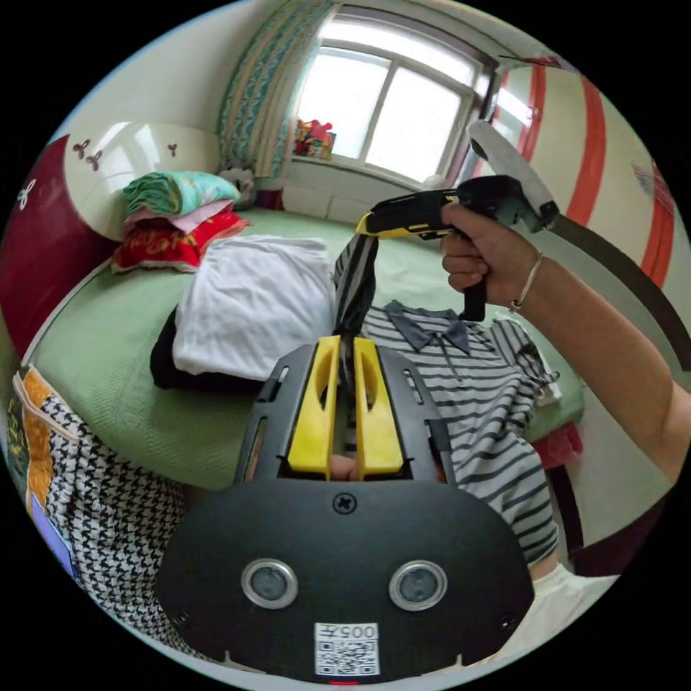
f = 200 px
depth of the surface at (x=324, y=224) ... 107.7 cm
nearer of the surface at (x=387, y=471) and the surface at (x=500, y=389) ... the surface at (x=387, y=471)
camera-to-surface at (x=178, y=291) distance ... 35.8 cm
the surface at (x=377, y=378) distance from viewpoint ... 9.3 cm
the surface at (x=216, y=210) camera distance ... 53.9 cm
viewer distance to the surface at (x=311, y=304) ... 30.9 cm
